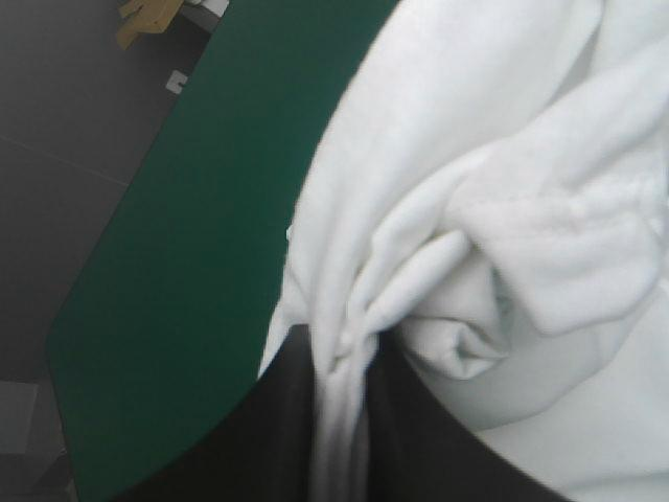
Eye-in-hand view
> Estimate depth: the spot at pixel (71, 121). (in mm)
1385 millimeters, roughly.
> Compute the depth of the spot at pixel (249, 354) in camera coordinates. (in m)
Depth: 0.406 meters.
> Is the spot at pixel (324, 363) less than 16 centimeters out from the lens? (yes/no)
Yes
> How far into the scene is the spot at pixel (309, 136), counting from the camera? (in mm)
437 millimeters from the camera.
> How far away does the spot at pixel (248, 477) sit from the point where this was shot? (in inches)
The spot at pixel (248, 477) sits about 2.5 inches away.
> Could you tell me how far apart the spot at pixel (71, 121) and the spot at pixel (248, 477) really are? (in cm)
It comes to 152.0 centimeters.
